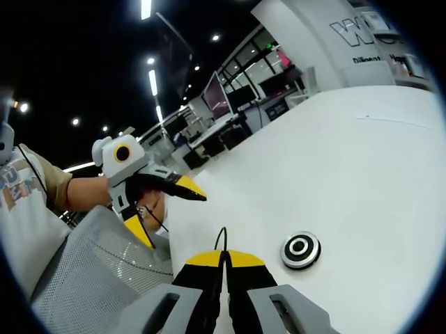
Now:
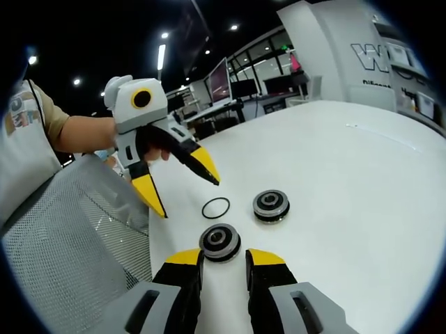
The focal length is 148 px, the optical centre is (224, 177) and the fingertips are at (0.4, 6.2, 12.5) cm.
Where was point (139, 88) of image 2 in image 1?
[118, 145]
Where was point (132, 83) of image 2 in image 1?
[111, 143]
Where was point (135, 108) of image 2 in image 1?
[119, 162]
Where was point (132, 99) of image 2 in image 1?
[114, 155]
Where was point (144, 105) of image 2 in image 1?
[126, 158]
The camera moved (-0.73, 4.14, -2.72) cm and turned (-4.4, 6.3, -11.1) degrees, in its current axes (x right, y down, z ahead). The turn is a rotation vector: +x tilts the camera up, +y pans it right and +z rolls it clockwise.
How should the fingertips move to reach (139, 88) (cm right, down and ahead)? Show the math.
Same point in image 1: (118, 145)
Lens distortion: too large to triangulate
Depth by eye ≈ 13.7 cm
Right of the camera ≈ -10.6 cm
Down from the camera ≈ -11.0 cm
From the fingertips = (right, down, depth) - fingertips = (-10.6, -11.0, 13.7) - (0.4, 6.2, 12.5) = (-11.0, -17.2, 1.2) cm
If I closed now, would that point be between the fingertips? no
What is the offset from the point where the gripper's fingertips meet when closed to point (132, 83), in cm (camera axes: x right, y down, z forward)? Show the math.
Same point in image 1: (111, 143)
Lens distortion: too large to triangulate
Depth by eye ≈ 13.3 cm
Right of the camera ≈ -11.8 cm
Down from the camera ≈ -12.0 cm
From the fingertips = (right, down, depth) - fingertips = (-11.8, -12.0, 13.3) - (0.4, 6.2, 12.5) = (-12.2, -18.2, 0.8) cm
If I closed now, would that point be between the fingertips? no
